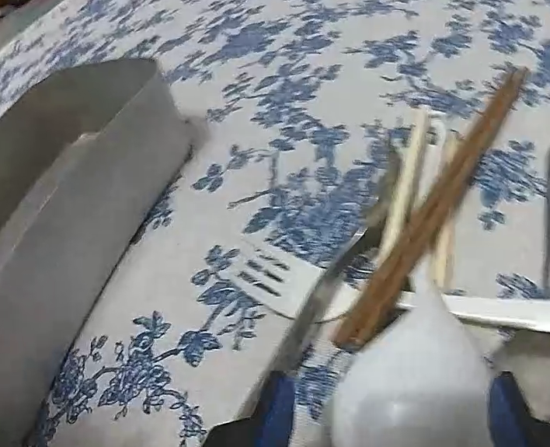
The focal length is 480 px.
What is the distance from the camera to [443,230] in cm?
18.4

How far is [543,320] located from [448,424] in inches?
2.16

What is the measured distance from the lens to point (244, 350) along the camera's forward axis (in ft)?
0.577

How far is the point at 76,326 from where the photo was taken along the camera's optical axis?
20.2cm

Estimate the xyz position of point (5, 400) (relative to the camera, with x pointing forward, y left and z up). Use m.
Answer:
(0.166, 0.116, -0.067)

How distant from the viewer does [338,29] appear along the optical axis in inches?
13.03

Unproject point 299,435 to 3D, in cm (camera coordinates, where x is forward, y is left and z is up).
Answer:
(14.8, -0.6, -7.0)

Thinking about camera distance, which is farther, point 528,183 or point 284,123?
point 284,123

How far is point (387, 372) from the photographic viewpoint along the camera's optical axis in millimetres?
126

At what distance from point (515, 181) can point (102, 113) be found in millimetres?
254

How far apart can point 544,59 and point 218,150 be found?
0.206 m

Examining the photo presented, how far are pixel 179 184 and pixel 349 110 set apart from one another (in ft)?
0.330

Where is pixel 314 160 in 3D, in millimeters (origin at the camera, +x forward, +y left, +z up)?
(236, -19, 31)

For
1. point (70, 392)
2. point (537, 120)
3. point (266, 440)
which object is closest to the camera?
point (266, 440)

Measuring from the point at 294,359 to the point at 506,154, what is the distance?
138mm

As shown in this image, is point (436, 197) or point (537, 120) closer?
point (436, 197)

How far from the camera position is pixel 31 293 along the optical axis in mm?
178

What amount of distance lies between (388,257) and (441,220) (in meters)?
0.030

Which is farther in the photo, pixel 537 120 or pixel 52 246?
pixel 537 120

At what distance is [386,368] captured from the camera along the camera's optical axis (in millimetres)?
127

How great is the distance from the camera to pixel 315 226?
207 millimetres

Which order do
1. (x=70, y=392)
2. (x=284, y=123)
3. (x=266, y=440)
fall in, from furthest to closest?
(x=284, y=123)
(x=70, y=392)
(x=266, y=440)

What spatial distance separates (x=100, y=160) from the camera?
20.6 centimetres
